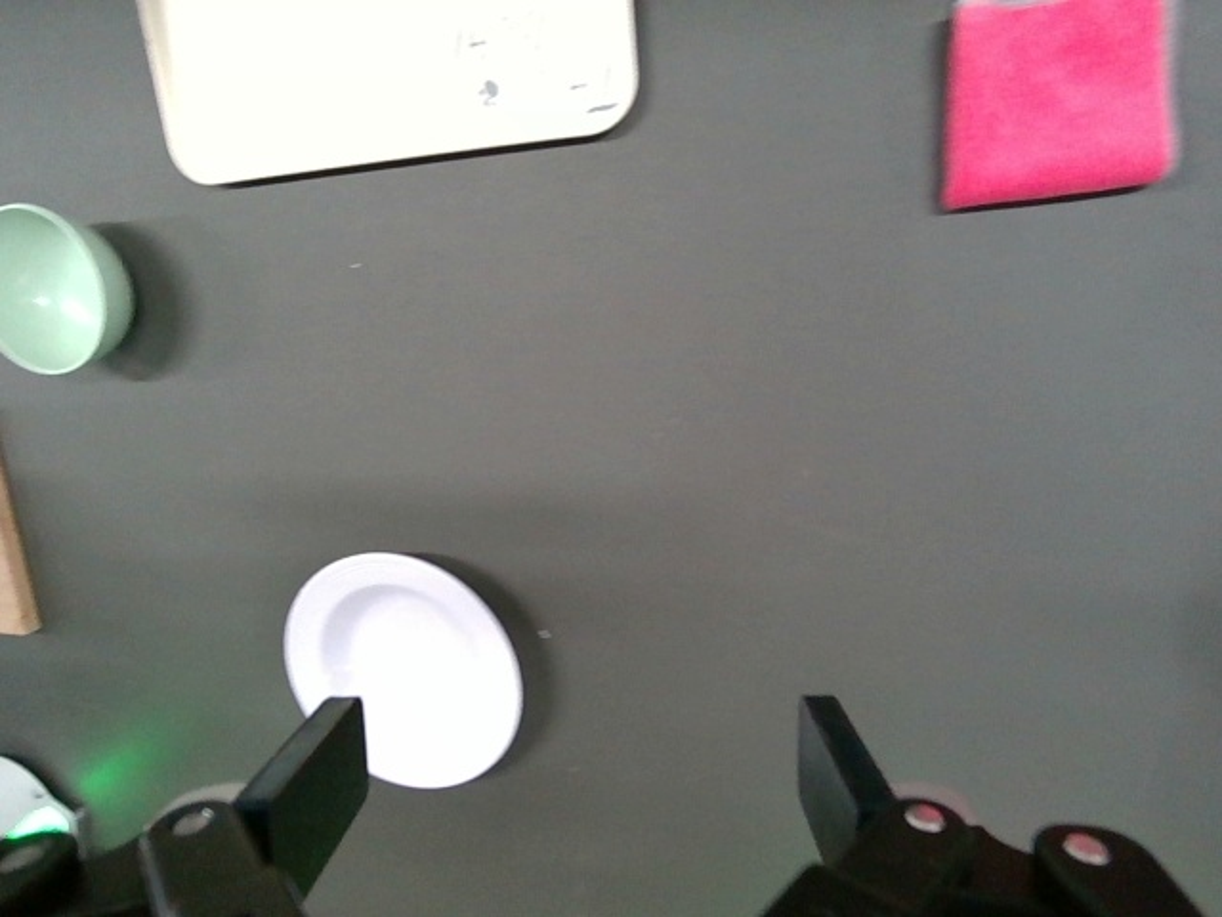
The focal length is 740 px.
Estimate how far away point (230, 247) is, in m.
0.606
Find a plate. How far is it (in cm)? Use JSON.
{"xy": [405, 669], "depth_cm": 65.7}
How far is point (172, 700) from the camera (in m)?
0.761
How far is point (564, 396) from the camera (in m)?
0.565
